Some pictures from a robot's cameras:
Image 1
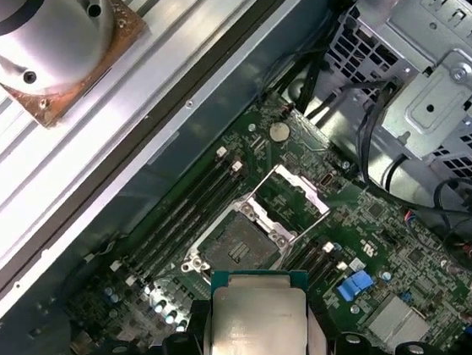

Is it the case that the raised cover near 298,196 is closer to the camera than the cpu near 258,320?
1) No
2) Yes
1

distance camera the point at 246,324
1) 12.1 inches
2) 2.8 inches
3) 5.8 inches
3

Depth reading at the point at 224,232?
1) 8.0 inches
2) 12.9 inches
2

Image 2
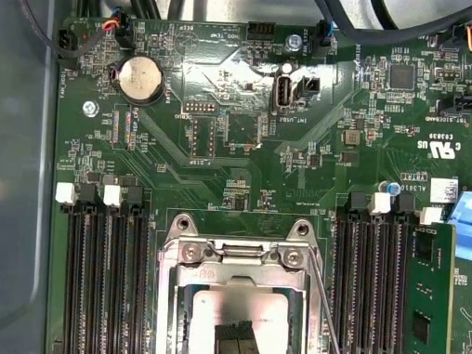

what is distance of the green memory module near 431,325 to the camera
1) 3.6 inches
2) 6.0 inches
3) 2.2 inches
2

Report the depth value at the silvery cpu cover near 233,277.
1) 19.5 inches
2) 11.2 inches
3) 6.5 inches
3

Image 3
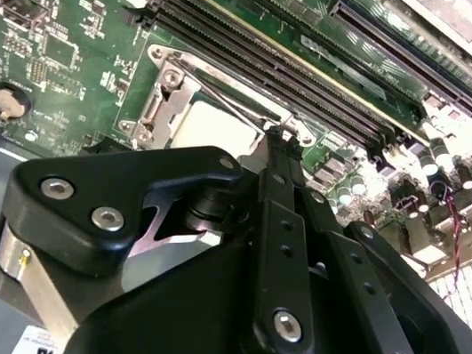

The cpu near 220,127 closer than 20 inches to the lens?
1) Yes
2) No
1

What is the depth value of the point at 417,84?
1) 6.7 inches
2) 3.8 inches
1

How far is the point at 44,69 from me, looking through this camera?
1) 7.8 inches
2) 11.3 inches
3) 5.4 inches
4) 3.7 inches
1

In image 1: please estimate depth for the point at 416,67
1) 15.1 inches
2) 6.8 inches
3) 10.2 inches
3

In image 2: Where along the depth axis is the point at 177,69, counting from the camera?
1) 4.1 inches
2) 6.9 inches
2

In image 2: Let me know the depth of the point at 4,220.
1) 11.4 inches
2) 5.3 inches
2

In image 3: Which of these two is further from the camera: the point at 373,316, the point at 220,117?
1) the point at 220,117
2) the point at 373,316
1

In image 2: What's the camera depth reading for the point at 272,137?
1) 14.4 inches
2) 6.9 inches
2

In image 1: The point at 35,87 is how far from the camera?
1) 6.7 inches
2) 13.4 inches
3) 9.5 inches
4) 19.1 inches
2

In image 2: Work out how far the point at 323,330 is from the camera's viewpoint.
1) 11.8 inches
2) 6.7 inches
2

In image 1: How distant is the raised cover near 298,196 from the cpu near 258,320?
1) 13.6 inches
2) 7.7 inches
2

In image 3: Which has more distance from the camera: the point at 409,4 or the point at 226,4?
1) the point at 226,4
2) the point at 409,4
1

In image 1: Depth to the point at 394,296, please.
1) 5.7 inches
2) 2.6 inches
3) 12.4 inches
3

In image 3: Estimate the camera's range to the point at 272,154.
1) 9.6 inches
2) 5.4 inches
2

